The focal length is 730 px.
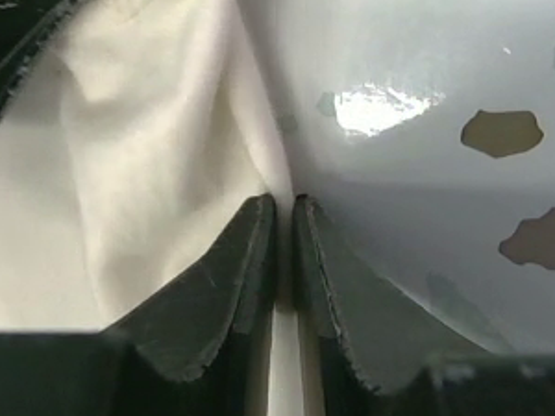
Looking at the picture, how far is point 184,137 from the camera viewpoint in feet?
0.473

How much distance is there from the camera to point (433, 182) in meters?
0.130

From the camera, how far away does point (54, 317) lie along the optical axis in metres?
0.219

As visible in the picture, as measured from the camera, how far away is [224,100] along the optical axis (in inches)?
5.56

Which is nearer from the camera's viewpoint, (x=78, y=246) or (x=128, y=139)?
(x=128, y=139)

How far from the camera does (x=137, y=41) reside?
0.475ft

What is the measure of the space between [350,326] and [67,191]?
126 mm

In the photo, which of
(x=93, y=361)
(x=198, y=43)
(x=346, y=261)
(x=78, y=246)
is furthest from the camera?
(x=78, y=246)

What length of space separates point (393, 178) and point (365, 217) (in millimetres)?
12

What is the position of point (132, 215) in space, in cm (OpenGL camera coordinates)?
(-3.2, -0.1, -16.1)

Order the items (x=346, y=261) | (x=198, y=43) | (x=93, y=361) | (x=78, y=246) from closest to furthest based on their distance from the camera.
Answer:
(x=93, y=361) → (x=346, y=261) → (x=198, y=43) → (x=78, y=246)

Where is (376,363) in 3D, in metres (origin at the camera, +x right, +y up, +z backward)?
(0.009, -0.014, -0.070)

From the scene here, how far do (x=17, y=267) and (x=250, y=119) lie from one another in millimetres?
112

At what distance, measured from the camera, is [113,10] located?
145 mm

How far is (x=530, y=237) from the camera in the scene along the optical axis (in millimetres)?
122

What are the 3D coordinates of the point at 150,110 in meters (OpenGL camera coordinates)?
(-0.026, 0.020, -0.147)

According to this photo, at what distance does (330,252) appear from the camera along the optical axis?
11.1cm

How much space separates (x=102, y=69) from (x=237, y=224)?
0.172 ft

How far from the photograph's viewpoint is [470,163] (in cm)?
12.3

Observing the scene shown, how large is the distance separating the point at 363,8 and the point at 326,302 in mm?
55

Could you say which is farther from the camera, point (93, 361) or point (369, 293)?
point (369, 293)

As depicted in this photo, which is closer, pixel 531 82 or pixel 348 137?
pixel 531 82

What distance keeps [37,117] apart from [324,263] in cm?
11.0
